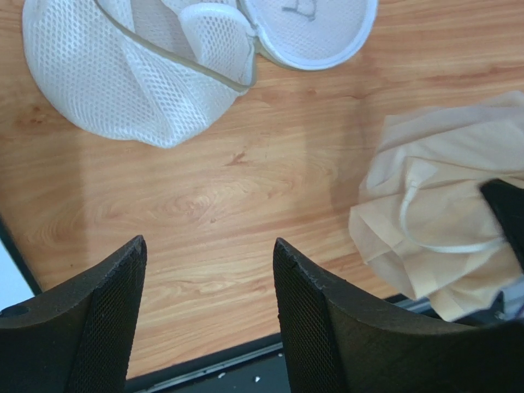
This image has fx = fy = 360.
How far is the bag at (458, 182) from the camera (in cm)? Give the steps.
True span: about 17.1 cm
Endpoints: (414, 298), (491, 100)
Span in pixels = sqrt((491 - 414)^2 + (298 - 100)^2) = 212 px
Depth = focal length * true span / span in pixels = 360 * 17.1 / 212 = 29.0 cm
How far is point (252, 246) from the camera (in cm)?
38.6
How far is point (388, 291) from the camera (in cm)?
44.4
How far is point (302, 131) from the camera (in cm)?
38.6
